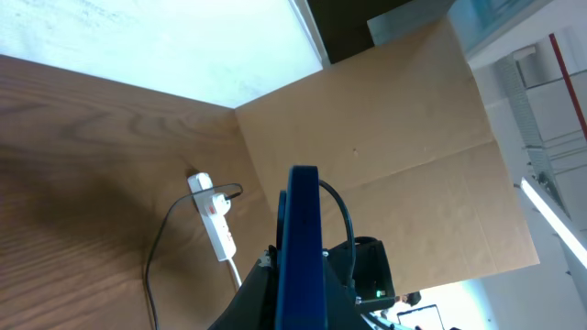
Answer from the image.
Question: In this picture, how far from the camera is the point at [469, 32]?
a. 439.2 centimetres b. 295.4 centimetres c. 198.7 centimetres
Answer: b

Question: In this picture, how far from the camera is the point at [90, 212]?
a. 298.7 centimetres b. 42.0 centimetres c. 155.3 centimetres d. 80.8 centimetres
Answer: b

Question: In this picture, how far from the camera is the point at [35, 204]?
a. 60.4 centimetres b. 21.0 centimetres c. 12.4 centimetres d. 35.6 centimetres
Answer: d

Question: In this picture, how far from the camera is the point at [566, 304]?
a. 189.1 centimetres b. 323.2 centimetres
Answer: b

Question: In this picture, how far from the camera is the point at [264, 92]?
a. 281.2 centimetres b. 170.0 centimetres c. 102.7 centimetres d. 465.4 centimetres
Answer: c

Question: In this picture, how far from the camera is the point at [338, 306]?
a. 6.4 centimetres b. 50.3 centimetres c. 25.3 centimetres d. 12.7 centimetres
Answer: a

